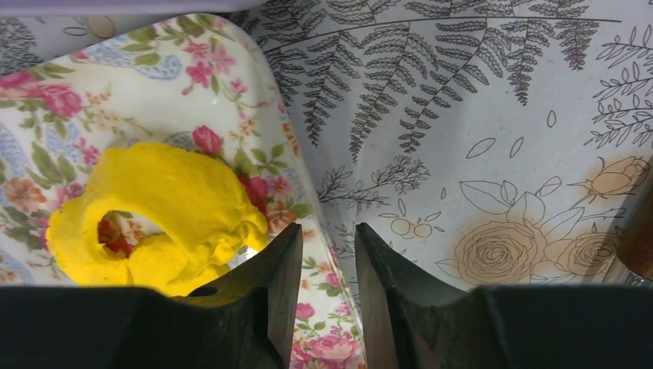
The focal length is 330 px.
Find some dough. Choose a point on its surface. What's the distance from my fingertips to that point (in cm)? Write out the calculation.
Where the fingertips would meet: at (327, 229), depth ≈ 14.9 cm
Dough: at (165, 192), depth ≈ 13.8 cm
Ahead = object depth - fingertip depth = 13.8 - 14.9 = -1.1 cm
Right of the fingertips ≈ -6.7 cm
Down from the fingertips ≈ -1.7 cm
Straight-line distance = √(ahead² + right² + down²) = √((-1.1)² + (-6.7)² + (-1.7)²) = 7.0 cm
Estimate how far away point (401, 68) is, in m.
0.121
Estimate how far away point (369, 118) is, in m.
0.132
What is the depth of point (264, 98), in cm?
13.0
